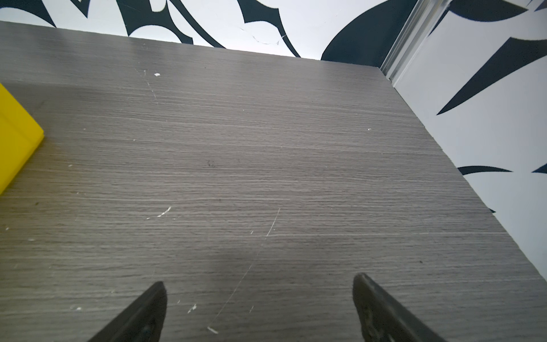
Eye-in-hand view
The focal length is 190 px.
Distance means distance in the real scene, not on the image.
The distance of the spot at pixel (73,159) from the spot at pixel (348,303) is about 259mm.
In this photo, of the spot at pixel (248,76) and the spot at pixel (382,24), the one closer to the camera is the spot at pixel (248,76).
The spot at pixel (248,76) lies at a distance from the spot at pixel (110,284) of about 293mm.
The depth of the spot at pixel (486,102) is 266mm.
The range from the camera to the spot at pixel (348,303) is 135mm.
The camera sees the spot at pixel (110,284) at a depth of 125mm.
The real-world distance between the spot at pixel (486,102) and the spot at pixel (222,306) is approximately 403mm.
